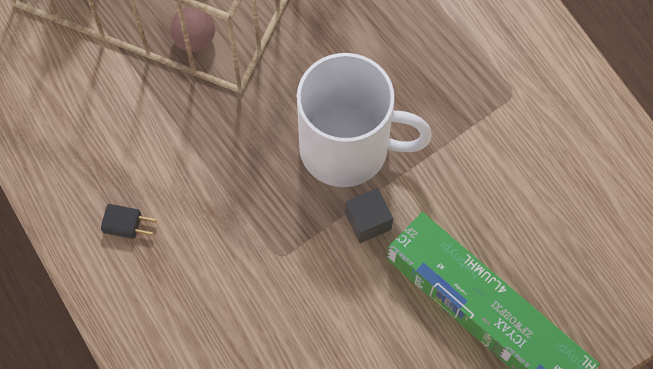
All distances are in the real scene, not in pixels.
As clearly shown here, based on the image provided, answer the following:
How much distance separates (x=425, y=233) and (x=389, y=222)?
0.036 metres

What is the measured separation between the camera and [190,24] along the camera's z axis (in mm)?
1106

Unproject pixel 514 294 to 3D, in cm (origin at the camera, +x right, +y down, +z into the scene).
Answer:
(16.1, 9.4, 102.0)

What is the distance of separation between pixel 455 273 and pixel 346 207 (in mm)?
116

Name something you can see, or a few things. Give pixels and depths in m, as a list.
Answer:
- mug (346, 111): 1.116 m
- plug (123, 221): 1.066 m

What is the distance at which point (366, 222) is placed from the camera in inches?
41.26

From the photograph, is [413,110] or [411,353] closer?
[411,353]

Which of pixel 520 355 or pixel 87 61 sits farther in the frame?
pixel 87 61

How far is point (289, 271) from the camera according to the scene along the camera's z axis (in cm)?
106.6

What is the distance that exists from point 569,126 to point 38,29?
516 millimetres

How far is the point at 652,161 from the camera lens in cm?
110.5

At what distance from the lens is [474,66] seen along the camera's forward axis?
113.8 cm

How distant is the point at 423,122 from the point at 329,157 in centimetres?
8.7

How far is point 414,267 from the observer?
3.373ft

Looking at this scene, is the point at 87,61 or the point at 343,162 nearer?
the point at 343,162

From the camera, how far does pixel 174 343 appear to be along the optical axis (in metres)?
1.042

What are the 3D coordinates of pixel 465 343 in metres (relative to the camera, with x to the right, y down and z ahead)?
(0.122, 0.139, 1.043)

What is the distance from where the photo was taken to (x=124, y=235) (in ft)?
3.503
